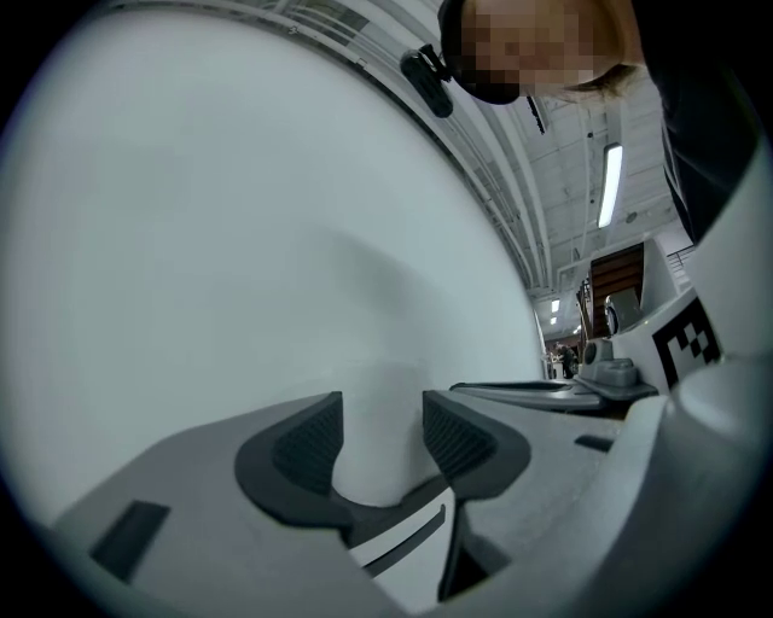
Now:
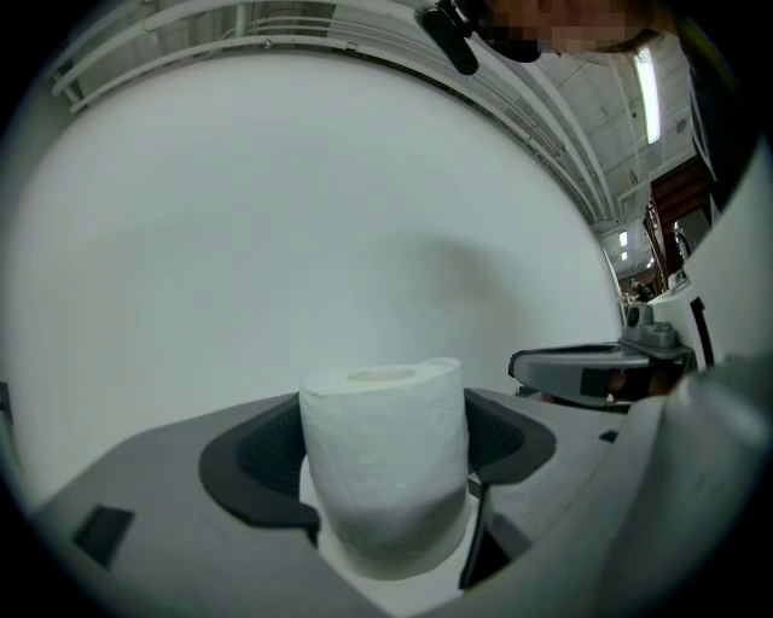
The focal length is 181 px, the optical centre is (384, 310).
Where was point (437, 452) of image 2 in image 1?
moved
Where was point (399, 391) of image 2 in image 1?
moved
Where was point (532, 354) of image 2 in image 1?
moved
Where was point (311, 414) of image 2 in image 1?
moved
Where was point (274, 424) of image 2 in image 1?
on the gripper
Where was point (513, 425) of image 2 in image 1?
on the gripper
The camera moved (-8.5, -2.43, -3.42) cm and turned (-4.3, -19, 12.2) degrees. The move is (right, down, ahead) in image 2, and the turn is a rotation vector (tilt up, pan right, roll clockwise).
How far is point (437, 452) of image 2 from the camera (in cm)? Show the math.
In image 1: it moved, so can't triangulate
Depth by eye ≈ 5.3 cm
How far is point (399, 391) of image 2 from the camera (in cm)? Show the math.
In image 1: it moved, so can't triangulate
Depth by eye ≈ 5.4 cm
